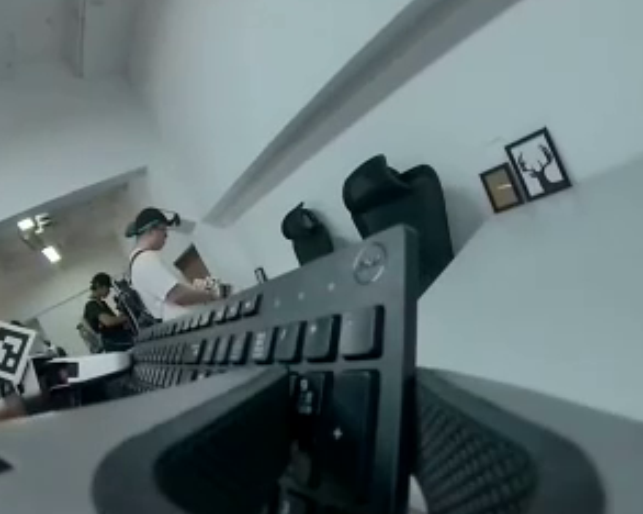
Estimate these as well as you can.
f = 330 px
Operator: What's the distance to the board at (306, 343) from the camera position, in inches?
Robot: 4.6 inches
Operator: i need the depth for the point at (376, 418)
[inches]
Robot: 3.8 inches
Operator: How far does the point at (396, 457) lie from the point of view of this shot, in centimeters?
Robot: 8.8 centimeters
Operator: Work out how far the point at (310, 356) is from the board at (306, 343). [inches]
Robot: 0.2 inches
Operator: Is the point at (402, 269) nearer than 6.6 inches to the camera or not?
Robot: Yes
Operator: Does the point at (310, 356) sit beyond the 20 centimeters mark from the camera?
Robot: No
